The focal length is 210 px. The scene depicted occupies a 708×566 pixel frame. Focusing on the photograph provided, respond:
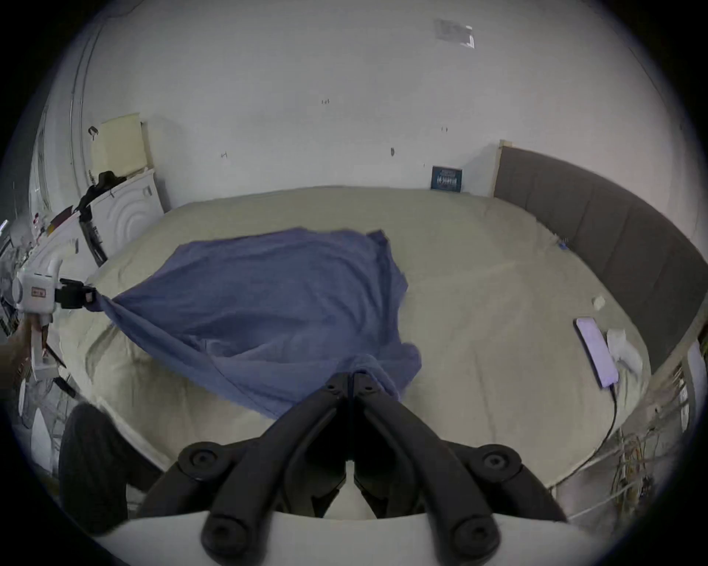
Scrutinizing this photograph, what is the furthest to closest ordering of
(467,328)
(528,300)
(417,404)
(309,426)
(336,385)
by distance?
(528,300), (467,328), (417,404), (336,385), (309,426)

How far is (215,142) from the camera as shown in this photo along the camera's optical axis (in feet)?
2.93

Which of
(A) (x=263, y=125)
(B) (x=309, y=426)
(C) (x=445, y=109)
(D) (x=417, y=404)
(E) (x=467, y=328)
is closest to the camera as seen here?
(B) (x=309, y=426)

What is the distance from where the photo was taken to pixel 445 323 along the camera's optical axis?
0.30m

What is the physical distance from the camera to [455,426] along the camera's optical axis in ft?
0.60

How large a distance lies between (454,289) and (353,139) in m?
0.96

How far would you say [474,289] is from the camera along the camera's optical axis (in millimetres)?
350

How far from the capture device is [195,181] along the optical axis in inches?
41.10

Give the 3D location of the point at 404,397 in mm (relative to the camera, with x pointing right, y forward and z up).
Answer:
(59, 217, -133)

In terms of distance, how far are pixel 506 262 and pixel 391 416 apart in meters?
0.49

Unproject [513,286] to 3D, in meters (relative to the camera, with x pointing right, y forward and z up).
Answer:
(0.323, 0.348, -0.006)

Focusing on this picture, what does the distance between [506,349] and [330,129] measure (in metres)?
1.15

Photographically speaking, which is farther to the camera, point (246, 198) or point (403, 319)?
point (246, 198)

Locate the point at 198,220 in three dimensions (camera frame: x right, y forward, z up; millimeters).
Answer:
(-705, 754, 286)

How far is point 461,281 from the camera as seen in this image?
14.54 inches

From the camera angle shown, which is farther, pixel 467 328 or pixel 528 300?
pixel 528 300

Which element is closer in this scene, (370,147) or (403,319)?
(403,319)

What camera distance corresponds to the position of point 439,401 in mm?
209

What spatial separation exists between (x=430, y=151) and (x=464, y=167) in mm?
214

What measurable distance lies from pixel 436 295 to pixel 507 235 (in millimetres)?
401

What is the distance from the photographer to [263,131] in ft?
2.91

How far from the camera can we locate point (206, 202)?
1028 mm

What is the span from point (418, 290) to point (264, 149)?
114.6 cm
